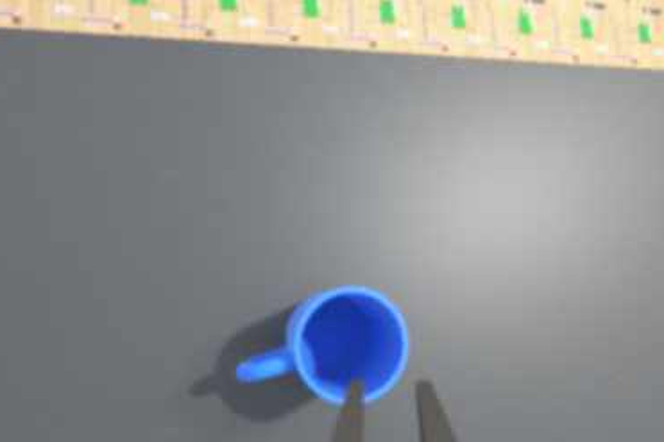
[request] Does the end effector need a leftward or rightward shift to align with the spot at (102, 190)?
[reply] Left
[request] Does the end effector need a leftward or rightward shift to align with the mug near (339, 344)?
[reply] Left
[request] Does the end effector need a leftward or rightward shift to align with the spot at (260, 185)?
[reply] Left
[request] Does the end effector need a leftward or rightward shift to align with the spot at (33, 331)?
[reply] Left
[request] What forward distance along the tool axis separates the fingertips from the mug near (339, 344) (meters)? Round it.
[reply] 0.22 m
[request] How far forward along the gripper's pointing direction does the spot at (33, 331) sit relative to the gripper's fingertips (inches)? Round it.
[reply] 7 in
